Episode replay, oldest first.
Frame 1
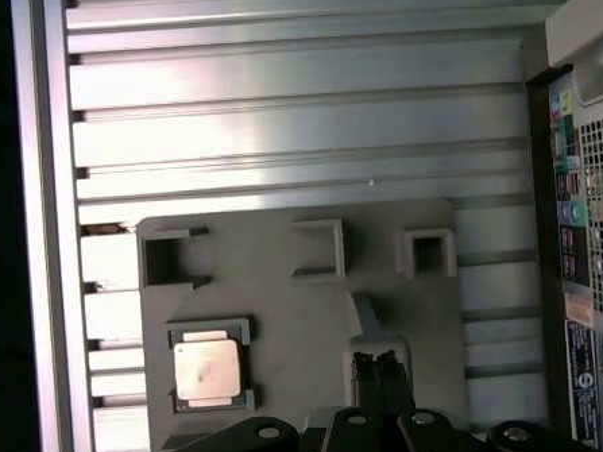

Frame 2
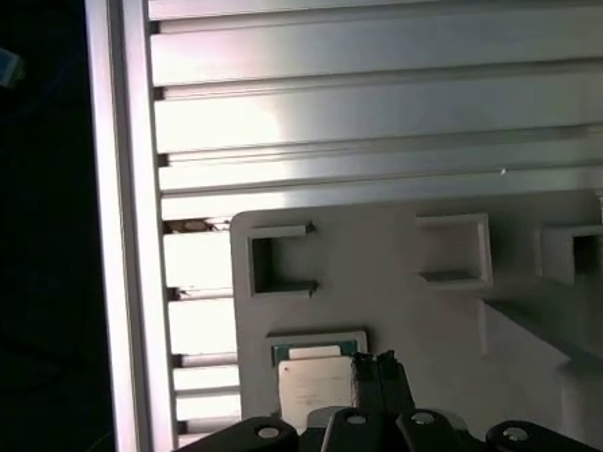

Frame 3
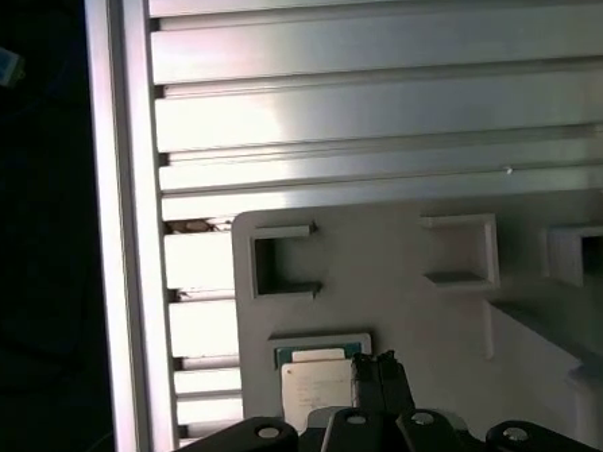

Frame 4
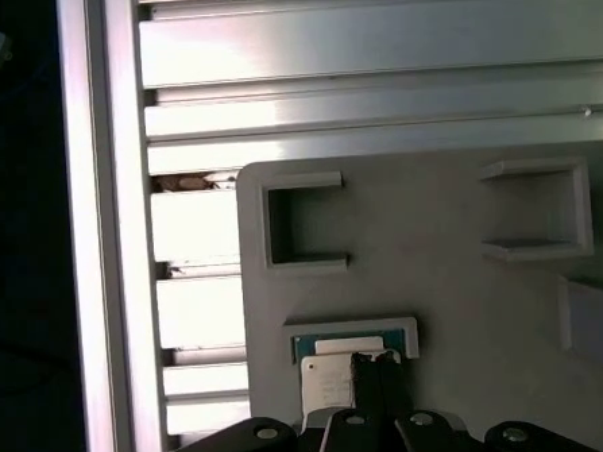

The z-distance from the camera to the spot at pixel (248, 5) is 24.6 cm.
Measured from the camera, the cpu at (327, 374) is 22.7 cm away.
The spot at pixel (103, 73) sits 25.3 cm from the camera.
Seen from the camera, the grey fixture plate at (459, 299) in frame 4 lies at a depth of 23.6 cm.
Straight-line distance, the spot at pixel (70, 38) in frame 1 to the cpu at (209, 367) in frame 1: 24.6 cm.
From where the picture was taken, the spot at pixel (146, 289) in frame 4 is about 25.4 cm away.
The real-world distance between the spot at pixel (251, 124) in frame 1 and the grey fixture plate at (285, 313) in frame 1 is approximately 13.2 cm.
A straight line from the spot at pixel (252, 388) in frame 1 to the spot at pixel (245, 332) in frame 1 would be 4.0 cm long.
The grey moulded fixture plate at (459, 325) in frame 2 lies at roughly 30.7 cm from the camera.
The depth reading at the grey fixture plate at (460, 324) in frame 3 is 30.2 cm.
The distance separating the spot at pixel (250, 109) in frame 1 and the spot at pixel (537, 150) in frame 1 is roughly 19.8 cm.
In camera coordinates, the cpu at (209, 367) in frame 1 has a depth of 36.0 cm.
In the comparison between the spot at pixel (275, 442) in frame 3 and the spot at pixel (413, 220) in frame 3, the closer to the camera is the spot at pixel (275, 442) in frame 3.
